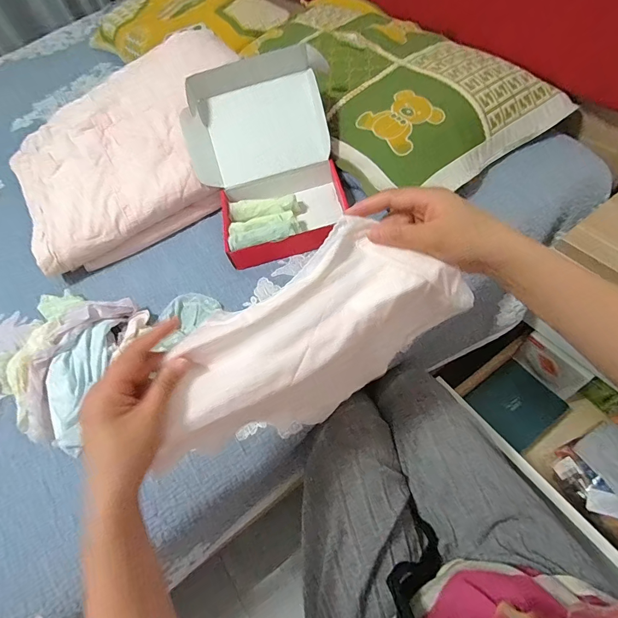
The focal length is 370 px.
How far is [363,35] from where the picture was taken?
2.334 ft

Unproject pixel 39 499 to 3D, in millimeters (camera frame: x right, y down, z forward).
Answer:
(-322, 228, 445)

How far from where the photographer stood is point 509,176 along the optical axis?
2.026ft

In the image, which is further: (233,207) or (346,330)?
(233,207)

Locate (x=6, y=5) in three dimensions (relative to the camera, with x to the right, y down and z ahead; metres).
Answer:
(-1.010, -1.015, 1.245)

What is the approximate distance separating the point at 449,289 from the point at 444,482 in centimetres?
27.9

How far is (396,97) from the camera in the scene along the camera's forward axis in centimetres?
60.1

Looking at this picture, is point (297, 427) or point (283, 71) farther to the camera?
point (283, 71)

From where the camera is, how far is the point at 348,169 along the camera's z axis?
642mm

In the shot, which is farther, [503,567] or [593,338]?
[503,567]

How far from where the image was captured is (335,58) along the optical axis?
2.240 feet

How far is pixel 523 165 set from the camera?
617mm

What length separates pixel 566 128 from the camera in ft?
2.26

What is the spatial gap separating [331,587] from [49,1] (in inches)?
74.57

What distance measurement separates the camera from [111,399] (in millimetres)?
271

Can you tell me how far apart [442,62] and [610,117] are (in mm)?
306

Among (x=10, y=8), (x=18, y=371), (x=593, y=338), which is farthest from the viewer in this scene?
(x=10, y=8)

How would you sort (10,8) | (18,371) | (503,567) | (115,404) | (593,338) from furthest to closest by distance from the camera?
(10,8) > (18,371) > (503,567) > (593,338) > (115,404)

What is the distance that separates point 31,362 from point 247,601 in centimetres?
65.4

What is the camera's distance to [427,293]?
0.33 m

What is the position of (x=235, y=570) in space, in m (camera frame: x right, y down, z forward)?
(-0.158, 0.560, 0.799)

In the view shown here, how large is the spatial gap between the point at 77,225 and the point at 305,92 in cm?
43.3

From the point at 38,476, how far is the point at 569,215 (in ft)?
2.82
